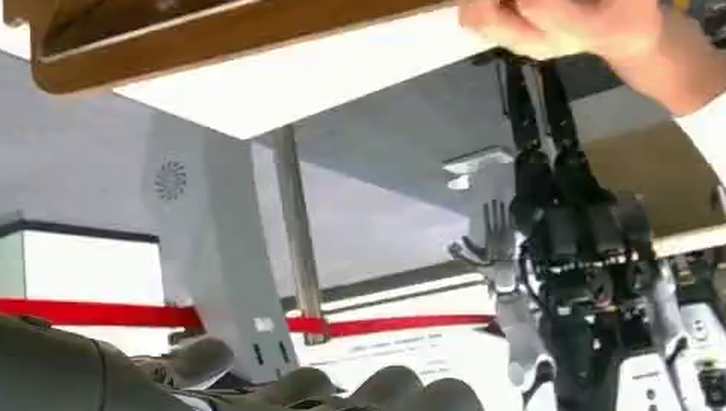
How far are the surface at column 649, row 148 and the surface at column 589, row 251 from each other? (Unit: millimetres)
1049
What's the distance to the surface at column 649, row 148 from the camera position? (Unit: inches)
112.0
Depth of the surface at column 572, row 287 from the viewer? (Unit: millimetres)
1932
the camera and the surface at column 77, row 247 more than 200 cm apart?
Yep.
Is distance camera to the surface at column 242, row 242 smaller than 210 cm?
Yep.
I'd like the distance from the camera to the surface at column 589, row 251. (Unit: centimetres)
201.6
